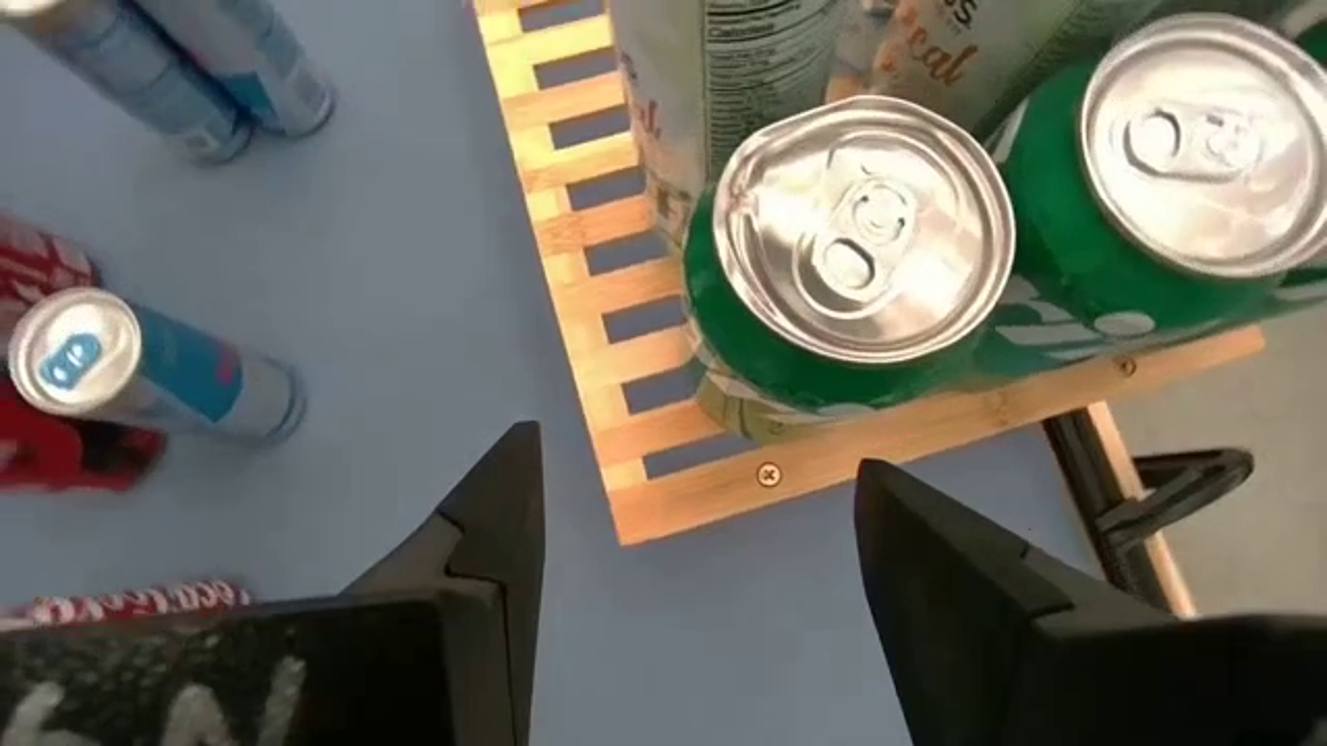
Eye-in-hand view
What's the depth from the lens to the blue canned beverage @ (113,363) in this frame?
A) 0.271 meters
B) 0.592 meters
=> A)
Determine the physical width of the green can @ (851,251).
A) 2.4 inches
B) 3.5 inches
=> A)
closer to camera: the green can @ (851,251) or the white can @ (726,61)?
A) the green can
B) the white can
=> A)
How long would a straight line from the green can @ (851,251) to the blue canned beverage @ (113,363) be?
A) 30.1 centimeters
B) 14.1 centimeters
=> A)
